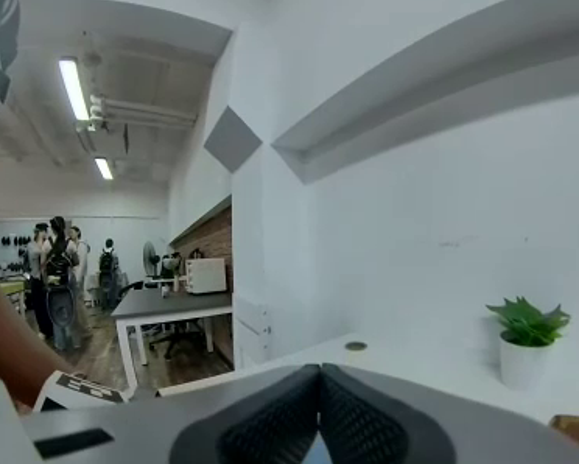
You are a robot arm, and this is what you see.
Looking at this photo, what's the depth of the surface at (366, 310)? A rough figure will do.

68 cm

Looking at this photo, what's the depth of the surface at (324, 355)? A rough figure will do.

57 cm

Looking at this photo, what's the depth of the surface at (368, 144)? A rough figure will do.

70 cm

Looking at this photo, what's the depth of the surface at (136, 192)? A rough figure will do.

439 cm

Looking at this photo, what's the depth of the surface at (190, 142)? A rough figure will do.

299 cm

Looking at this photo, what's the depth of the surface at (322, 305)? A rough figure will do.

86 cm

